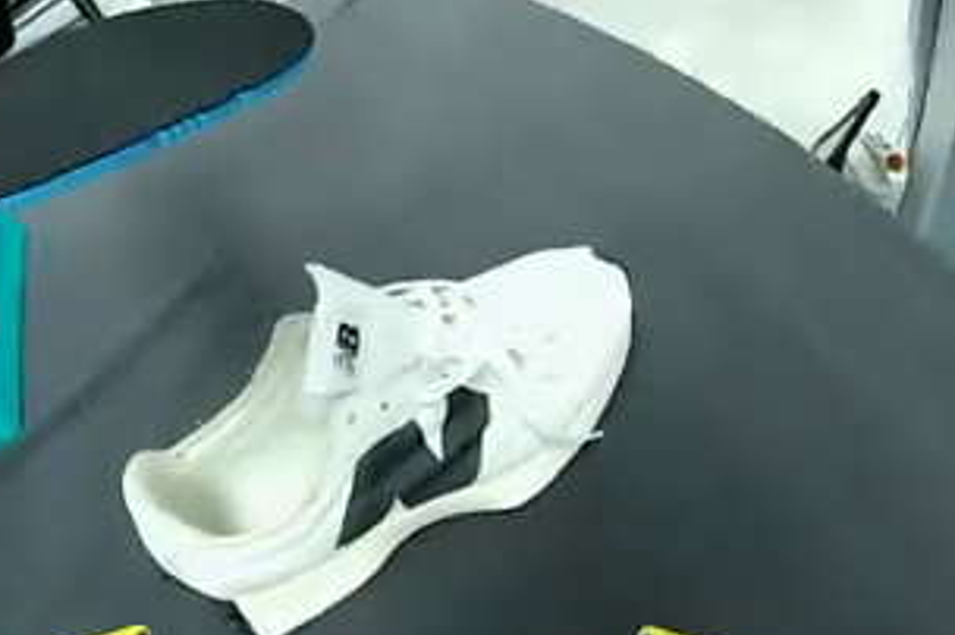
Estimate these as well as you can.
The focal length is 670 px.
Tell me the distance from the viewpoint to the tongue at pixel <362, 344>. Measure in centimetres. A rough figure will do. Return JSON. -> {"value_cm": 27}
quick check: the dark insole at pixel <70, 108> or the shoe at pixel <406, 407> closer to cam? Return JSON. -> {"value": "dark insole"}
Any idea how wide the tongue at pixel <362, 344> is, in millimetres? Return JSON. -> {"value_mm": 42}
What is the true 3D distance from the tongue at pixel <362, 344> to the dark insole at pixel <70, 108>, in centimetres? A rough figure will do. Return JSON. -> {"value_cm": 15}
